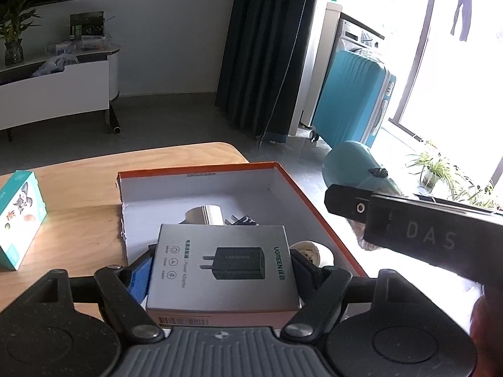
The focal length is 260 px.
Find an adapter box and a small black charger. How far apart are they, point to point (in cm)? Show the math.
Adapter box: pixel (212, 275), depth ≈ 11.8 cm
Small black charger: pixel (231, 262), depth ≈ 12.4 cm
Difference across the image ≈ 1.0 cm
Depth difference = 12.4 - 11.8 = 0.6 cm
Straight-line distance = √(difference across the image² + depth difference²) = √(1.0² + 0.6²) = 1.2 cm
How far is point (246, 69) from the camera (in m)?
1.246
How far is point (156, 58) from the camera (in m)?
1.352
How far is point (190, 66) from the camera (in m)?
1.474
